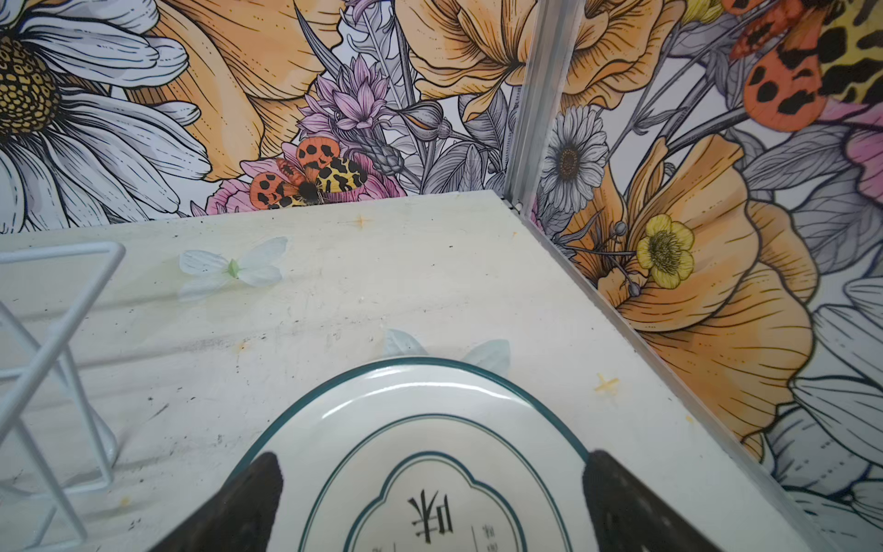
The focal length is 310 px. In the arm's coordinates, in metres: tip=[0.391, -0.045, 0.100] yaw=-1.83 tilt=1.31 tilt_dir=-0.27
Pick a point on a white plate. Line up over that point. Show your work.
White plate: at (430, 397)
Spot straight below the gripper: (425, 531)
Gap right in the image ≈ 0.002 m
Gap up in the image ≈ 0.059 m
Image right, in the arm's axes = (cos(yaw), sin(yaw)) = (cos(-1.83), sin(-1.83)) = (-0.256, -0.967)
Image up, in the arm's axes = (-sin(yaw), cos(yaw)) = (0.967, -0.256)
Move = gap right × image right + gap up × image up = 0.002 × (-0.256, -0.967) + 0.059 × (0.967, -0.256) = (0.057, -0.017) m
Target = tip + move = (0.391, -0.045) + (0.057, -0.017) = (0.448, -0.062) m
Length of the move = √(0.057² + (-0.017)²) = 0.059 m
Lined up to begin with (within 0.02 m)? 0.059 ≥ 0.02, so no
